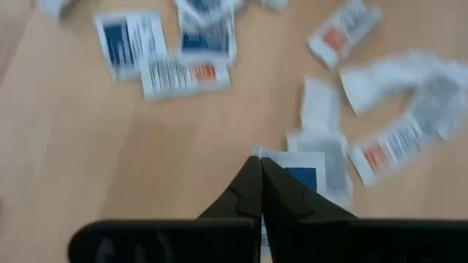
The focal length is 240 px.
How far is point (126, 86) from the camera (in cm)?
17.2
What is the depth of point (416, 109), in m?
0.192
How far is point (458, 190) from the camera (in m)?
0.191
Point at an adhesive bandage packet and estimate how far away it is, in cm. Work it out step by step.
Pixel: (353, 20)
Opposite edges: (331, 17), (358, 42)
Span in the image = sqrt((358 - 331)**2 + (42 - 17)**2) = 37 px
True span ~ 3.0 cm
Depth = focal length * true span / span in the image = 240 * 3.0 / 37 = 19.5 cm
